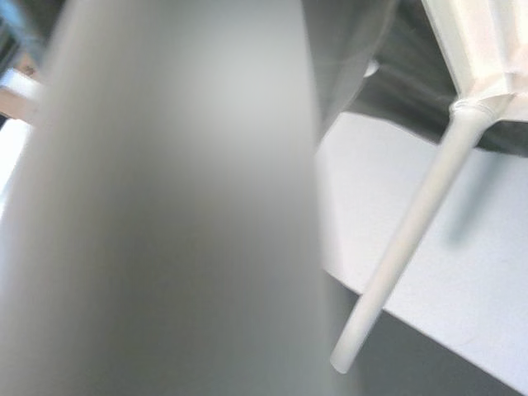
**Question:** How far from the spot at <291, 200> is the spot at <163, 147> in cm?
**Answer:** 2.4

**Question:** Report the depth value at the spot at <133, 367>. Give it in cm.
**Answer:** 4.2

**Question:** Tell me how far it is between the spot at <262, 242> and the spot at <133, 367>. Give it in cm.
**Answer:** 2.6

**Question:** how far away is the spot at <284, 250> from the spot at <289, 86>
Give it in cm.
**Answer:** 3.3

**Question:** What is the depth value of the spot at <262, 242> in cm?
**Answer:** 5.6

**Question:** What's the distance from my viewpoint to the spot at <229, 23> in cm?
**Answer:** 6.4

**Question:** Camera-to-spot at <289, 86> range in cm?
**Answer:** 6.7

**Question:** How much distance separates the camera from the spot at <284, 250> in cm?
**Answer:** 5.8

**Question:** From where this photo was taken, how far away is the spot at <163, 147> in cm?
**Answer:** 5.3

